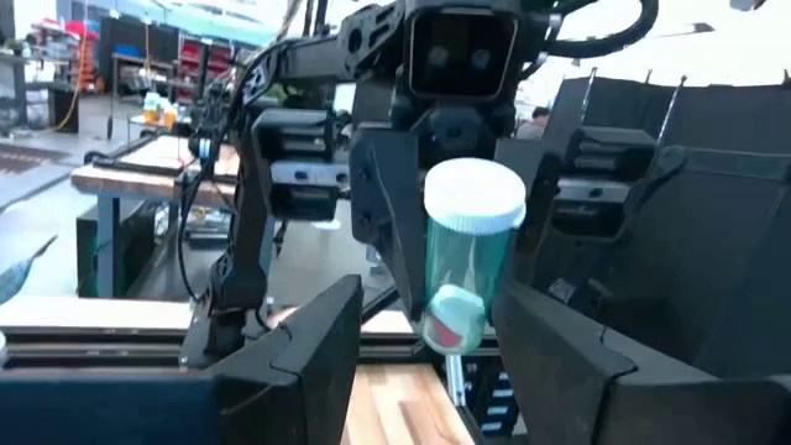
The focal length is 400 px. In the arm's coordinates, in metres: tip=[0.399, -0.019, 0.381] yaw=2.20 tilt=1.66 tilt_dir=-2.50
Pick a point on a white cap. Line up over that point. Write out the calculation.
White cap: at (473, 195)
Where the gripper would land: (435, 295)
Error right in the image ~ 0.004 m
Error up in the image ~ -0.002 m
Image right, in the arm's axes = (cos(yaw), sin(yaw)) = (cos(2.20), sin(2.20)) = (-0.589, 0.808)
Image up, in the arm's axes = (-sin(yaw), cos(yaw)) = (-0.808, -0.589)
Move = error right * image right + error up * image up = 0.004 * (-0.589, 0.808) + (-0.002) * (-0.808, -0.589) = (-0.001, 0.004) m
Target = tip + move = (0.399, -0.019) + (-0.001, 0.004) = (0.398, -0.015) m
Distance to move = sqrt((-0.001)**2 + 0.004**2) = 0.004 m
Lined up before the move (within 0.02 m)? 0.004 < 0.02, so yes
